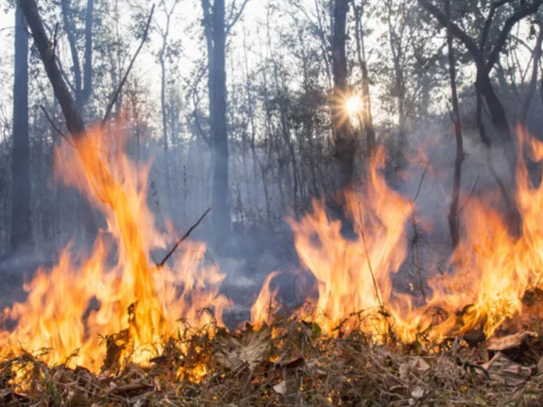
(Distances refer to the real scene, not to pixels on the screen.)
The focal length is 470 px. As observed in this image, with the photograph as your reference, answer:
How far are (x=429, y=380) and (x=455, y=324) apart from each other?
137 centimetres

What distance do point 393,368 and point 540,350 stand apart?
943 millimetres

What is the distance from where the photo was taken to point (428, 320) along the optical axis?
3722mm

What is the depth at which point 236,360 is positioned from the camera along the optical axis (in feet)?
8.48

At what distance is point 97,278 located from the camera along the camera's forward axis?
455cm

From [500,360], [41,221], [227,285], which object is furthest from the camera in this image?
[41,221]

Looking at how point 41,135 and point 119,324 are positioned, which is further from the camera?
point 41,135

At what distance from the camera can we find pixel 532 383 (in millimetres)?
2130

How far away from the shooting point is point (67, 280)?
4.72 m

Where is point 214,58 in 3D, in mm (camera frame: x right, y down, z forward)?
(-2064, -5298, 17264)

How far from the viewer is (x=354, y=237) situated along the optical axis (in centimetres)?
1156

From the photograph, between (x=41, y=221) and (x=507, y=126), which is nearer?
(x=507, y=126)

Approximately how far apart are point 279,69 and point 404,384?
84.2 feet

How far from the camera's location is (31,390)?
7.97ft

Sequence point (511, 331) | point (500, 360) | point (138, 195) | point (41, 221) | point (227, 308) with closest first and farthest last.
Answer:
1. point (500, 360)
2. point (511, 331)
3. point (138, 195)
4. point (227, 308)
5. point (41, 221)

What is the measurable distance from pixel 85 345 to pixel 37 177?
2597 centimetres

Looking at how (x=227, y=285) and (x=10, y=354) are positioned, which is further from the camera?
(x=227, y=285)

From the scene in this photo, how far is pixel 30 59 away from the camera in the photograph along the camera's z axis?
2274 centimetres

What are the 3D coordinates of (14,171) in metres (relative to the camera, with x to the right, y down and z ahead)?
(-8.80, -1.10, 16.23)

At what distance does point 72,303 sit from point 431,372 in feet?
10.1

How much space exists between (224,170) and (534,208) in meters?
12.6

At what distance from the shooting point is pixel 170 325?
4105 millimetres

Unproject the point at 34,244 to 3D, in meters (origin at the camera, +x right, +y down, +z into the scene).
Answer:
(-8.06, 1.38, 16.12)
